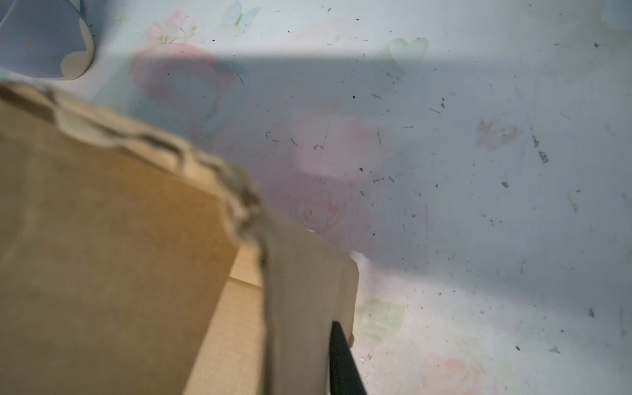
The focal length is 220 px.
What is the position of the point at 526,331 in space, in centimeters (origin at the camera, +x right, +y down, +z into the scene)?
(14.2, 8.1, 15.1)

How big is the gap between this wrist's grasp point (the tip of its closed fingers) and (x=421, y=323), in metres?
0.108

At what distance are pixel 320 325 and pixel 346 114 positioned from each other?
0.597ft

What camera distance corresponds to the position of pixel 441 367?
0.519 ft

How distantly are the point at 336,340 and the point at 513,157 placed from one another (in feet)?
0.617

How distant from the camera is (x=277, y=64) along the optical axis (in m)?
0.240

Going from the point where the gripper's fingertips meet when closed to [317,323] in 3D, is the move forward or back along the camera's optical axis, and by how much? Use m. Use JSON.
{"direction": "back", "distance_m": 0.024}

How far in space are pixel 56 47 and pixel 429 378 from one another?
0.505m

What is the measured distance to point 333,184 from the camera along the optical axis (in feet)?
0.657

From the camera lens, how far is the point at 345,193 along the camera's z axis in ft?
0.645

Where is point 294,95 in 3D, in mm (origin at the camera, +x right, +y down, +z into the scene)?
(-26, -105, 228)

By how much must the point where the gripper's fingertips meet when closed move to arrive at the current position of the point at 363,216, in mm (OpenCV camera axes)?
(37, -41, 94)

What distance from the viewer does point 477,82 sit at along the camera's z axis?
0.618ft

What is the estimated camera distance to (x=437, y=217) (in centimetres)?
17.6

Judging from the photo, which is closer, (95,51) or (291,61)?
(291,61)

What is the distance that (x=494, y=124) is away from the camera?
17.9cm

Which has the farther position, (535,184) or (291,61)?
(291,61)

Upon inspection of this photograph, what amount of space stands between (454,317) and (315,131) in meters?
0.182

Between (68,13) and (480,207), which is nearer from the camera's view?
(480,207)

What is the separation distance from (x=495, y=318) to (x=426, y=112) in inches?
6.19

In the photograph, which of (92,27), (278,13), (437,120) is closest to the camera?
(437,120)

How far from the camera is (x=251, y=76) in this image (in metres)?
0.246

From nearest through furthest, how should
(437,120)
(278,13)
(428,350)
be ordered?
1. (428,350)
2. (437,120)
3. (278,13)

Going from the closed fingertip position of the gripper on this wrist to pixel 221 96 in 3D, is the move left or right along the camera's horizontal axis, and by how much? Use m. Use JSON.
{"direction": "left", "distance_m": 0.111}

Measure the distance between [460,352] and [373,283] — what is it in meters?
0.072

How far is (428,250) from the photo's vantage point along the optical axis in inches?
6.82

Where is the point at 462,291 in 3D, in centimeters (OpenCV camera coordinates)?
(10.6, 6.0, 16.4)
